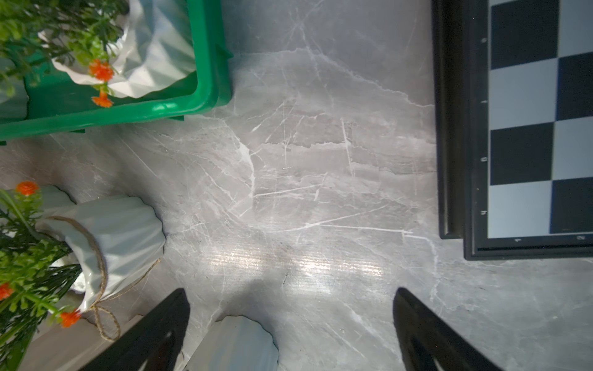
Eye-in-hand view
- From the jaws, how far left or right is the chequered board at x=528, y=151? (in inches) Format: JSON Count right as positive.
- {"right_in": 6.1}
- Does the TCP fall short of the black-framed chessboard at x=513, y=49 after 2 inches along its heading? Format: JSON
- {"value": true}
- How far do I need to slide sideways to line up with the black-framed chessboard at x=513, y=49? (in inches) Format: JSON Positive means right.
- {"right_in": 5.5}
- How far is the chequered board at x=528, y=151 beyond where the jaws currently end, along the gripper axis? (in inches) Format: JSON
- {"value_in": 2.7}
